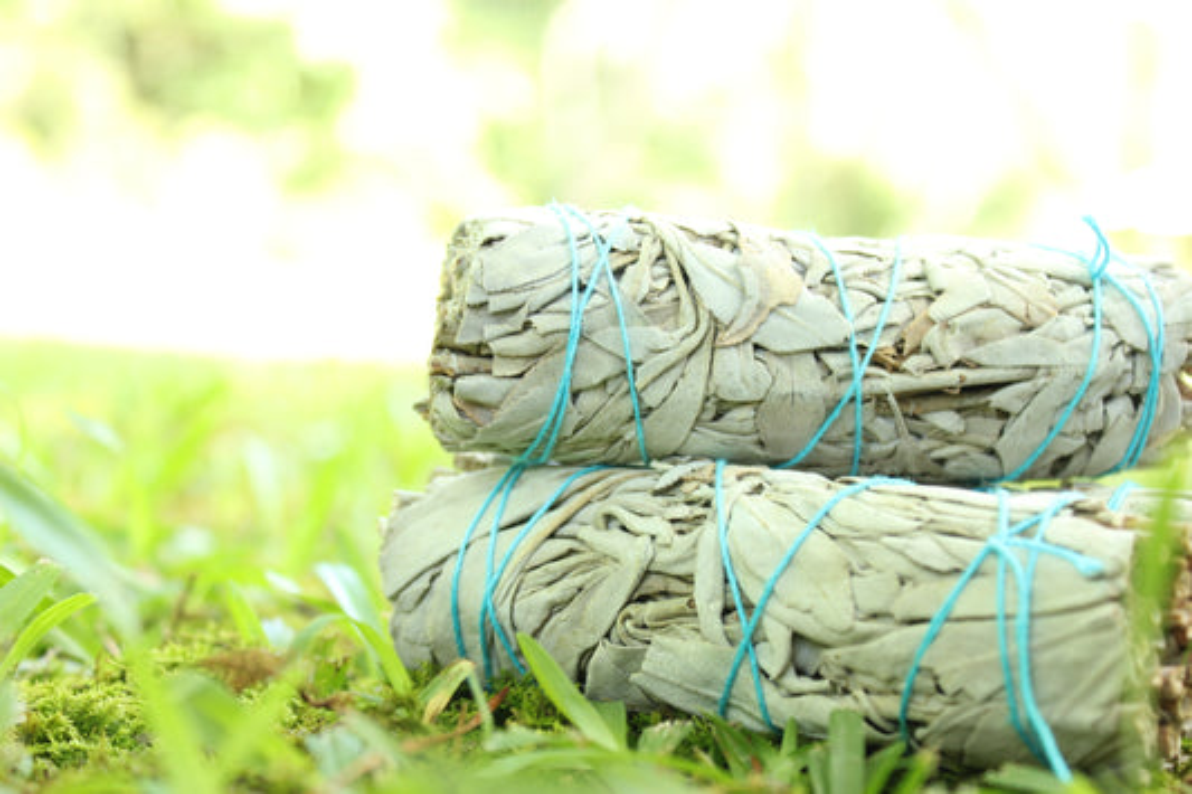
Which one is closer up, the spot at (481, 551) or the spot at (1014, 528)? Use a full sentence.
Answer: In the comparison between the spot at (481, 551) and the spot at (1014, 528), the closer to the camera is the spot at (1014, 528).
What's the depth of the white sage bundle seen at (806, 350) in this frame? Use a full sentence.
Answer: The white sage bundle seen at (806, 350) sits 0.233 m from the camera.
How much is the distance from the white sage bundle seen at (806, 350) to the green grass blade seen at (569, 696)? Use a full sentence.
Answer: The direct distance between the white sage bundle seen at (806, 350) and the green grass blade seen at (569, 696) works out to 0.060 m.
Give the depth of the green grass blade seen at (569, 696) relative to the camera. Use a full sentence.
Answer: Along the camera's viewing axis, the green grass blade seen at (569, 696) is 0.215 m out.
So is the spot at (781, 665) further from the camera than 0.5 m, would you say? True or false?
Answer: False.
